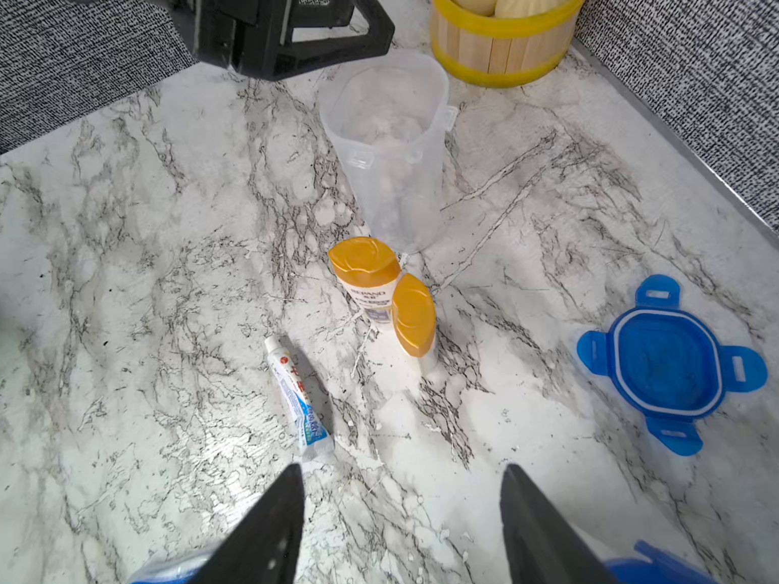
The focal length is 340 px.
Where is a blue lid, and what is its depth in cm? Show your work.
Position in the image: (663, 358)
Endpoints: (631, 403), (705, 326)
Span in pixels = sqrt((705 - 631)^2 + (403 - 326)^2) = 107 px
Actual span: about 8.7 cm
Distance from the camera = focal length * actual span / span in pixels = 340 * 8.7 / 107 = 27.6 cm
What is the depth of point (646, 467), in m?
0.253
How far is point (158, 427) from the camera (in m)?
0.298
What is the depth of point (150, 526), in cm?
27.2
